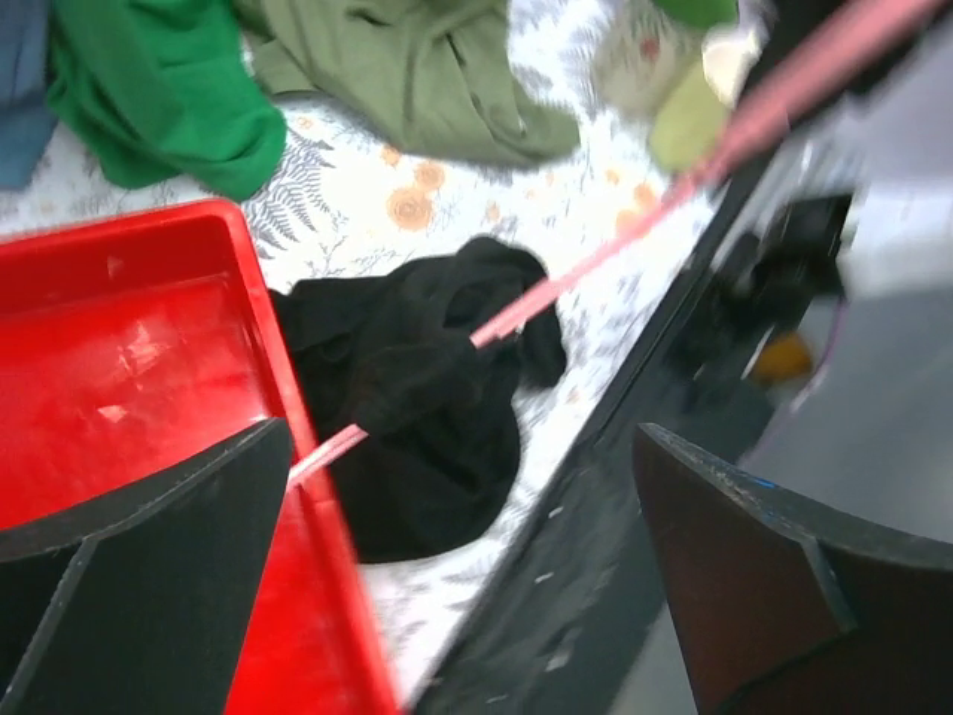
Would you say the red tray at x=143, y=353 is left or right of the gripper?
Left.
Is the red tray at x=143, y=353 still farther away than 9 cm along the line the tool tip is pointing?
Yep.
